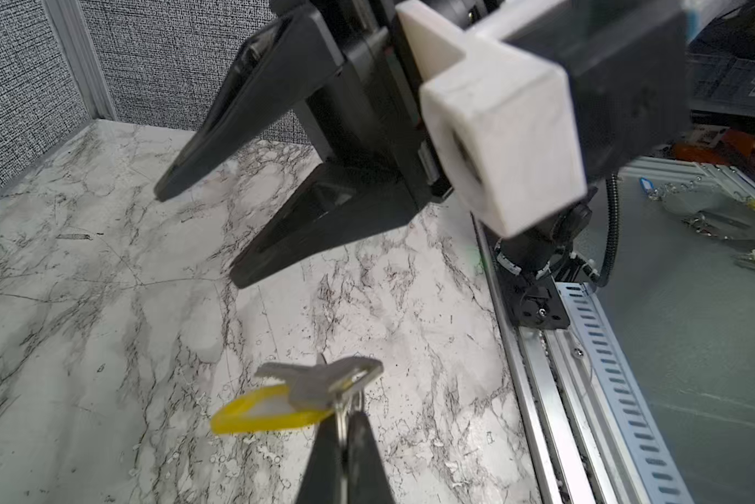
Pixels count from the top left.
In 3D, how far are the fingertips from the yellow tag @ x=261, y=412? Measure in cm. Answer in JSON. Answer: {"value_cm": 2.4}
